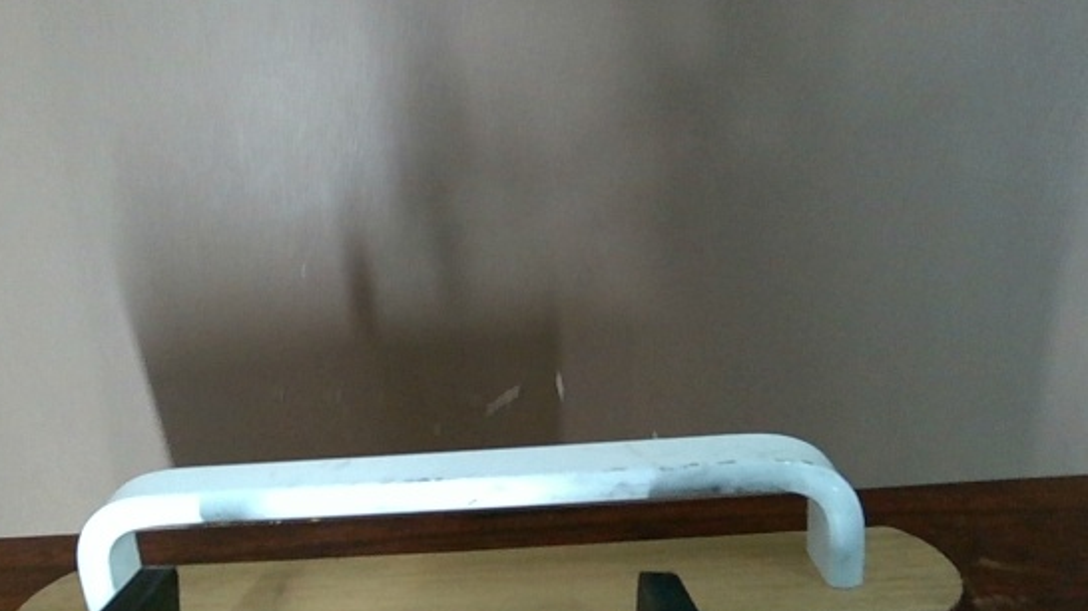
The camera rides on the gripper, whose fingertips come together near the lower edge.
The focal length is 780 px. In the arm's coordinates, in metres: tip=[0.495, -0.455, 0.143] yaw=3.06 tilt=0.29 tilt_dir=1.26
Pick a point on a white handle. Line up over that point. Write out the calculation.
White handle: pixel (471, 484)
Going straight down, the gripper lands at: (454, 320)
Error right in the picture ≈ 0.014 m
Error up in the picture ≈ 0.025 m, ignoring height (the point only appears below the landing spot because of the viewpoint)
Picture right, in the arm's axes = (cos(yaw), sin(yaw)) = (cos(3.06), sin(3.06)) = (-0.997, 0.082)
Picture up, in the arm's axes = (-sin(yaw), cos(yaw)) = (-0.082, -0.997)
Move = error right × picture right + error up × picture up = 0.014 × (-0.997, 0.082) + 0.025 × (-0.082, -0.997) = (-0.016, -0.024) m
New position = tip + move = (0.495, -0.455) + (-0.016, -0.024) = (0.479, -0.479) m
Distance to move = √((-0.016)² + (-0.024)²) = 0.029 m
Lined up before the move (within 0.02 m)? 0.029 ≥ 0.02, so no
